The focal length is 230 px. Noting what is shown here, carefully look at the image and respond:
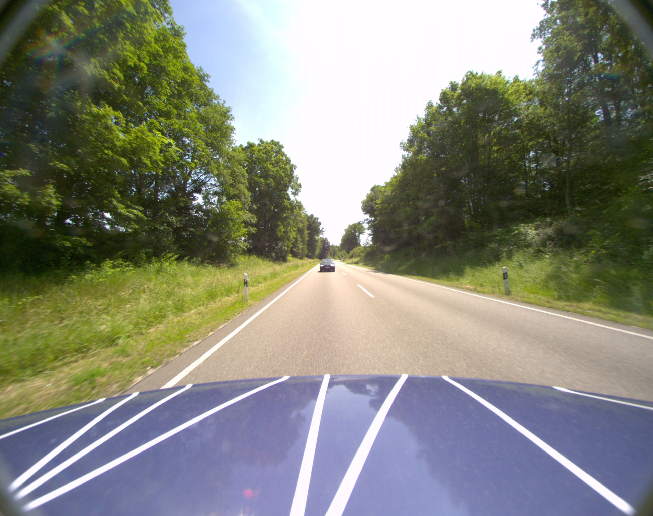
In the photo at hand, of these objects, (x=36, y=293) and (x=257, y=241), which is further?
(x=257, y=241)

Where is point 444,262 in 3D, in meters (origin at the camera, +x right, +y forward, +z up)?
(10.90, 21.48, -0.17)

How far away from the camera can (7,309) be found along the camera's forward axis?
531 cm

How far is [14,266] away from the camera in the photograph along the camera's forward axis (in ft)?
25.7

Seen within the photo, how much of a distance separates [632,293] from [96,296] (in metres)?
16.9

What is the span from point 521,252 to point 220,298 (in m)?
18.2

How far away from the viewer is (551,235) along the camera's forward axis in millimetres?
14588

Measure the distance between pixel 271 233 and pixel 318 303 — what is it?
1306 inches

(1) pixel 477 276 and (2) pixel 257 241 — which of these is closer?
(1) pixel 477 276

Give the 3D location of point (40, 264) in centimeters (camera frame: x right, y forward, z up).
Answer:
(-1031, 823, -13)

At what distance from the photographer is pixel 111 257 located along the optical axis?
1132cm

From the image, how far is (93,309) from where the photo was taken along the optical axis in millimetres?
6409

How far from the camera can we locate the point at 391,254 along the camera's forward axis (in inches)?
1908

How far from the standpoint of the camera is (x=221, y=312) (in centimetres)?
742

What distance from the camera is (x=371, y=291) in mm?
11209

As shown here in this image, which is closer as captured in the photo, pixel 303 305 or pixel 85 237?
pixel 303 305

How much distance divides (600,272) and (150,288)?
1654 cm

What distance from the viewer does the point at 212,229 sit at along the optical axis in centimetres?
1732

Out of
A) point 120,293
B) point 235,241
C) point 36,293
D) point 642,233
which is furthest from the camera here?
point 235,241

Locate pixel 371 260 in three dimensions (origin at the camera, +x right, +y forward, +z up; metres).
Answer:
(9.86, 51.71, -0.03)

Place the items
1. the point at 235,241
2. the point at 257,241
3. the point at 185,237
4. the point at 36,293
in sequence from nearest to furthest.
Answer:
the point at 36,293 < the point at 185,237 < the point at 235,241 < the point at 257,241

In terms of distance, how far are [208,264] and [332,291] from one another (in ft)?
37.5

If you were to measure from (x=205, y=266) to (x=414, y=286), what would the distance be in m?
14.2
